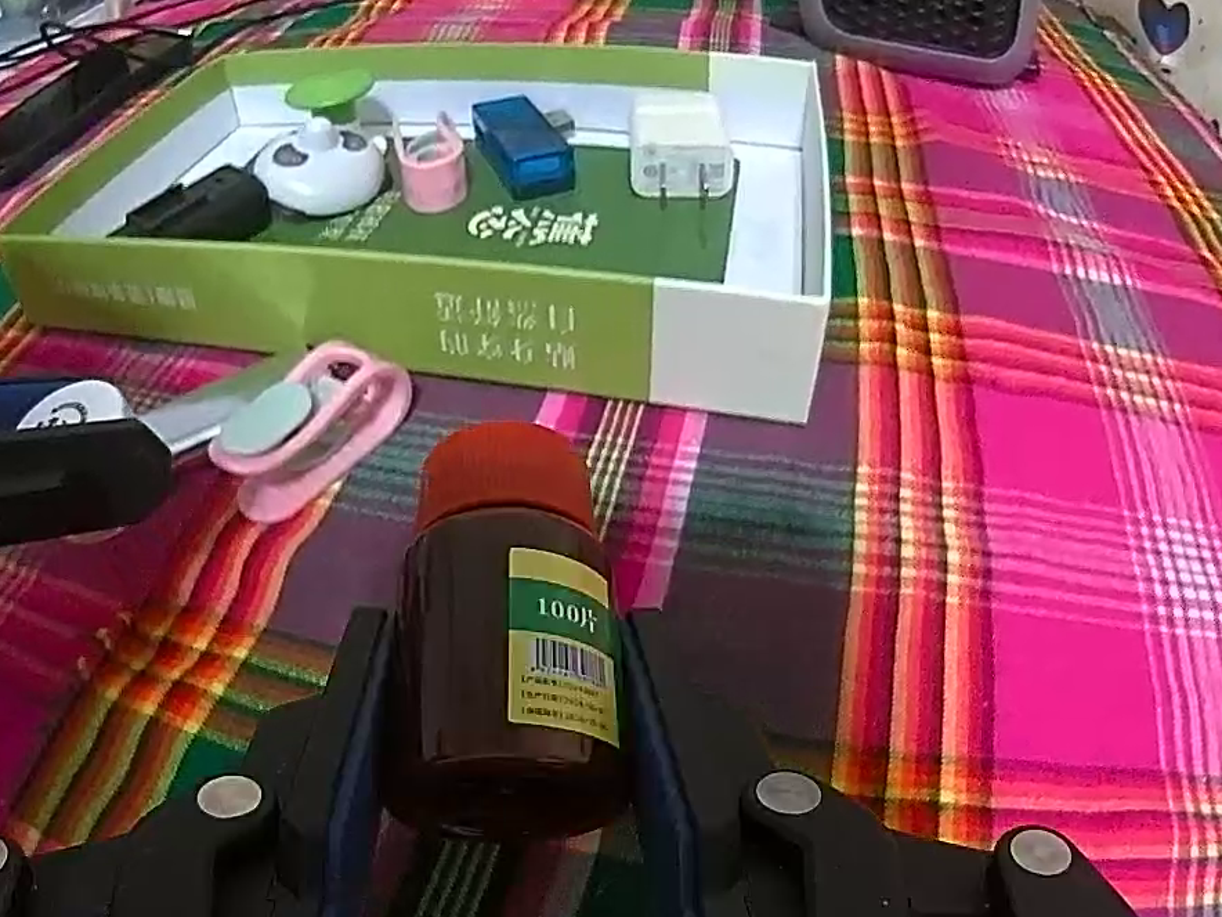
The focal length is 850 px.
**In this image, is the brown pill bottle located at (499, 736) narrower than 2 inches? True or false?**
True.

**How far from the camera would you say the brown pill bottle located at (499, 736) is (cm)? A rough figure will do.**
9 centimetres.

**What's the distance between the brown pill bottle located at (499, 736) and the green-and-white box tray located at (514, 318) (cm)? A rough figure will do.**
12 centimetres.

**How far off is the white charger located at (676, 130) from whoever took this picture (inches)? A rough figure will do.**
10 inches.

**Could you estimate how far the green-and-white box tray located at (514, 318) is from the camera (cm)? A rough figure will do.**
19 centimetres.

